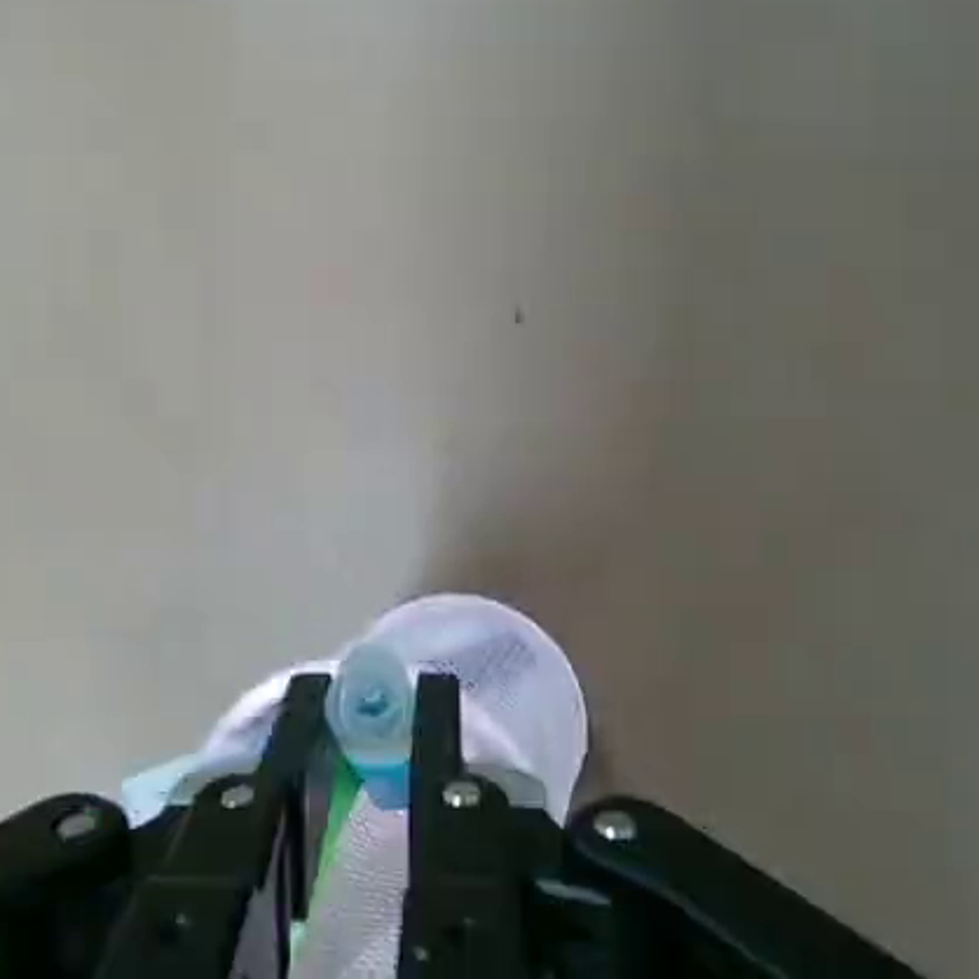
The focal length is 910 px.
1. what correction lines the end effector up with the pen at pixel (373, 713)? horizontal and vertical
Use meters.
left 0.000, up 0.006
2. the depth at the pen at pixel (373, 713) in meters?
0.147
